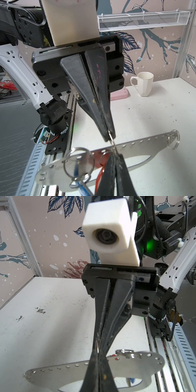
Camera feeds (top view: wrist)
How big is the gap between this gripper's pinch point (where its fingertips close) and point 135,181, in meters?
0.291

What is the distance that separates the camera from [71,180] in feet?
0.342

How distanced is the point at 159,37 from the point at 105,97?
0.727 m

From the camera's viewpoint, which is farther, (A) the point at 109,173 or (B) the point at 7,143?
(B) the point at 7,143

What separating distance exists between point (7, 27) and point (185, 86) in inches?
31.44

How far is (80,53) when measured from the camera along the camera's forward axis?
0.373 ft

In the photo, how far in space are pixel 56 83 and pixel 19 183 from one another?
391 millimetres

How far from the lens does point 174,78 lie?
67.9 cm

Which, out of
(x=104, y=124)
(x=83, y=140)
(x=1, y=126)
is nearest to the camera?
(x=104, y=124)

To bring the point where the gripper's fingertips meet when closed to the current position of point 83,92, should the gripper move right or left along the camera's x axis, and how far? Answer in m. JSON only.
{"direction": "left", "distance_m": 0.026}

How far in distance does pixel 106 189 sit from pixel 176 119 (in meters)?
0.505

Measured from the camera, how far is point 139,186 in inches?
11.60

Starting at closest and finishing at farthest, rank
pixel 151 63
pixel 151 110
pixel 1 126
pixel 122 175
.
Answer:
1. pixel 122 175
2. pixel 151 110
3. pixel 1 126
4. pixel 151 63

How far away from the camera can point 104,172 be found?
7.3cm

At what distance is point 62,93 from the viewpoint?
163mm

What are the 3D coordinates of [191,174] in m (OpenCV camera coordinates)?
(0.271, 0.210, 0.282)

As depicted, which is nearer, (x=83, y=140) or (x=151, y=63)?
(x=83, y=140)

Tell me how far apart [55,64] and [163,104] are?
1.809 ft

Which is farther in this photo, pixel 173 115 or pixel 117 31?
pixel 117 31

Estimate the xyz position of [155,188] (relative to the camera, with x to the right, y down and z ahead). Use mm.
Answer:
(159, 232, 283)

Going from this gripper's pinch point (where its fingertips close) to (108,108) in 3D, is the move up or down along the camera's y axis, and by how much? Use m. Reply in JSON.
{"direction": "up", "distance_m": 0.041}

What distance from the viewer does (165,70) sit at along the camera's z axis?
28.65 inches

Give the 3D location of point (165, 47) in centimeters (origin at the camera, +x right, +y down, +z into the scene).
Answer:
(43.7, -30.6, 65.0)

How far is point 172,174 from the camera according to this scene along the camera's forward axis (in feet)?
0.970

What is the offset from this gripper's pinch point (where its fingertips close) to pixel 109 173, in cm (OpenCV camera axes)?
(-0.7, -0.4, -2.2)

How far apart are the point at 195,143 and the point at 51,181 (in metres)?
0.461

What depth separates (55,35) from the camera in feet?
0.391
